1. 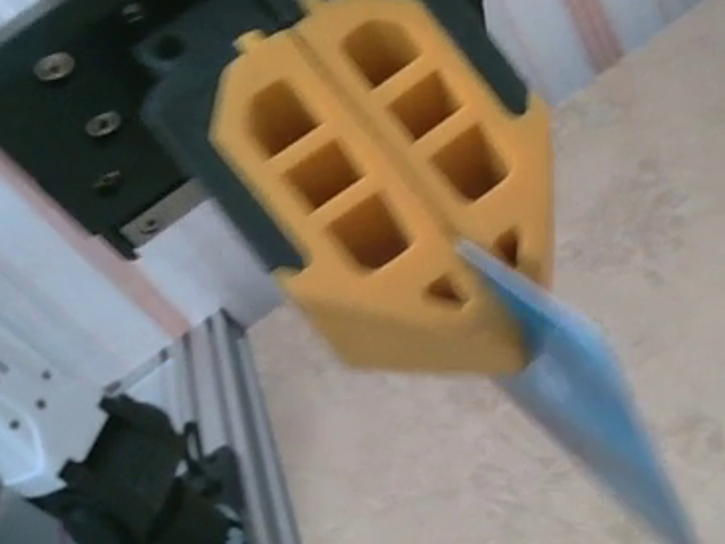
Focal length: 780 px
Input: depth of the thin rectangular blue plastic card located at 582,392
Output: 11.3 centimetres.
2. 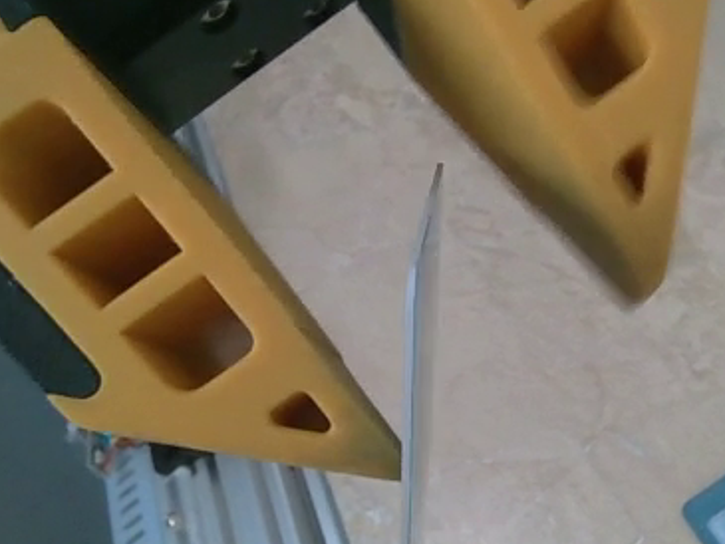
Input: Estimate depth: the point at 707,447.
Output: 29.7 centimetres.
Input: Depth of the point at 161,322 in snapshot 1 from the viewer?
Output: 82.8 centimetres.
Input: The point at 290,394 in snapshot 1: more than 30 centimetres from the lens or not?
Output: Yes.
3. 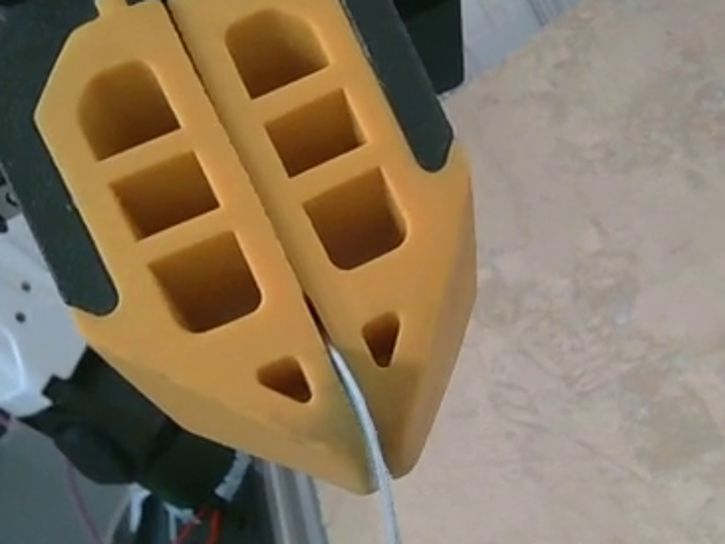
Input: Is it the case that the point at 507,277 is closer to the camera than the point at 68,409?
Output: No.
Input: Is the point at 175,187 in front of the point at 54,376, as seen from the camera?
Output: Yes.
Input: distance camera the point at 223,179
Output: 9.5 centimetres.
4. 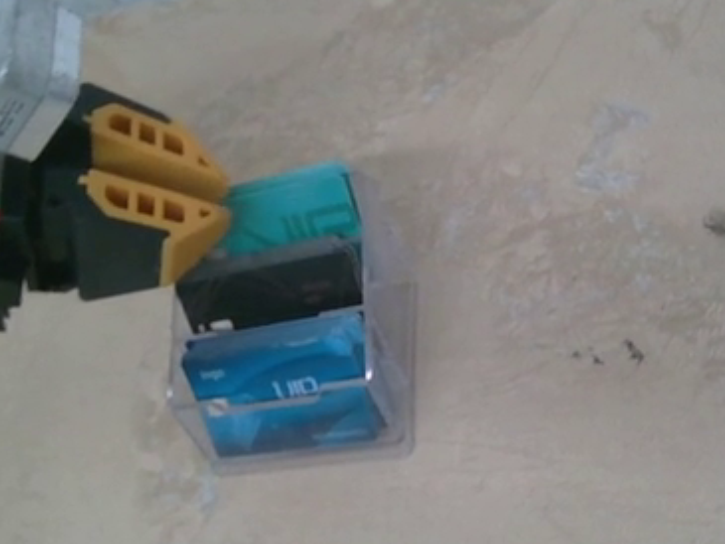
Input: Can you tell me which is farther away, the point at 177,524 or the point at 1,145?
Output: The point at 177,524.
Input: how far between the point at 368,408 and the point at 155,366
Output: 15.7 centimetres.
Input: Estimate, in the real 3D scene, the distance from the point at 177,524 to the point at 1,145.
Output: 20.2 centimetres.
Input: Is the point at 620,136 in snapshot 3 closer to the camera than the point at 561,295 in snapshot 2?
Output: No.
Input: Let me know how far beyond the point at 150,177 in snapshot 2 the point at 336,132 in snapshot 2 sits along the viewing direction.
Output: 44.3 centimetres.
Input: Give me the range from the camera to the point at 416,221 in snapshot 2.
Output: 44.7 centimetres.
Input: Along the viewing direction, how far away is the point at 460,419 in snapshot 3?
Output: 45.3 centimetres.
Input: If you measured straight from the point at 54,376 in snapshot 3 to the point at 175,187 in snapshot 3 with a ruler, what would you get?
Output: 36.4 centimetres.
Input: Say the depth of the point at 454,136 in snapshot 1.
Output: 12.5 centimetres.
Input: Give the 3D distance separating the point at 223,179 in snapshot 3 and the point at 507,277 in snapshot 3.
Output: 43.0 centimetres.
